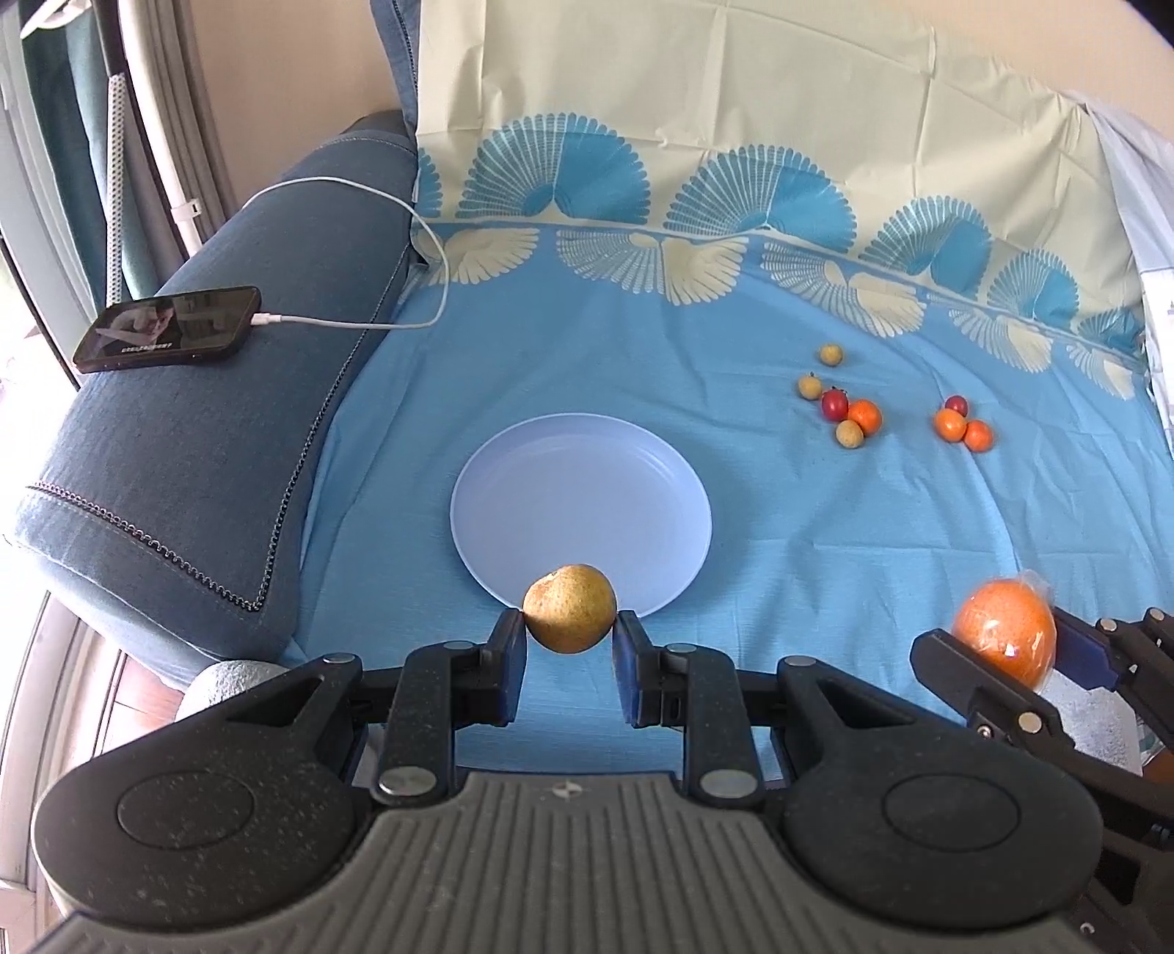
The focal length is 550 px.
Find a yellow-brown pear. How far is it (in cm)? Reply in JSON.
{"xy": [569, 607], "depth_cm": 13.0}
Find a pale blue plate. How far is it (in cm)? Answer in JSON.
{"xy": [579, 492], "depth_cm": 43.7}
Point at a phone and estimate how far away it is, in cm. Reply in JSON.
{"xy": [169, 338], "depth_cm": 30.3}
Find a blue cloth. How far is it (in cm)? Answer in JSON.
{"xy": [807, 529], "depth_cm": 42.5}
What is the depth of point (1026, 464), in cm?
48.5
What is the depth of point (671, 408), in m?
0.511
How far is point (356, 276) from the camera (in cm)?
48.4
